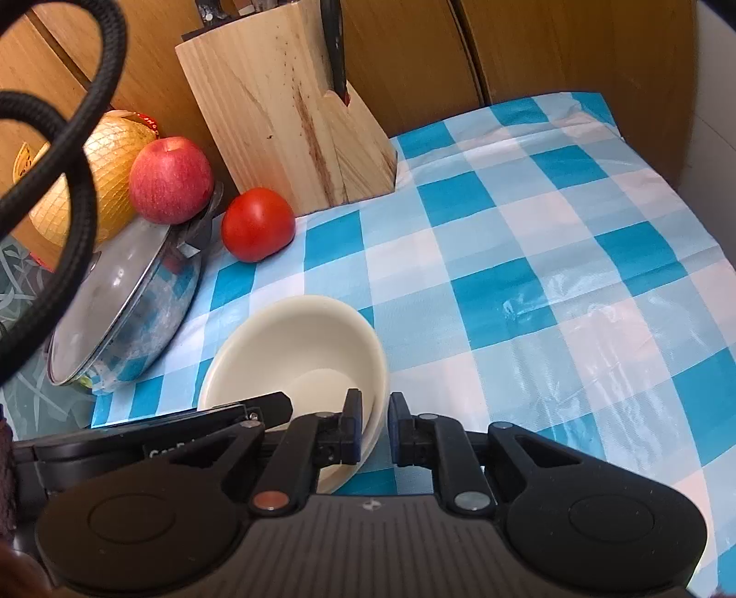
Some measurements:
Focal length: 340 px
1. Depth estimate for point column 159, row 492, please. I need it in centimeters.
5.1
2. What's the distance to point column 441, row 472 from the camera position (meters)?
0.069
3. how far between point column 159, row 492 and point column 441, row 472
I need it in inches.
2.3
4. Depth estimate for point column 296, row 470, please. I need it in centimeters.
6.7
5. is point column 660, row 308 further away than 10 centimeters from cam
Yes
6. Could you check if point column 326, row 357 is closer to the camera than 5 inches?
No
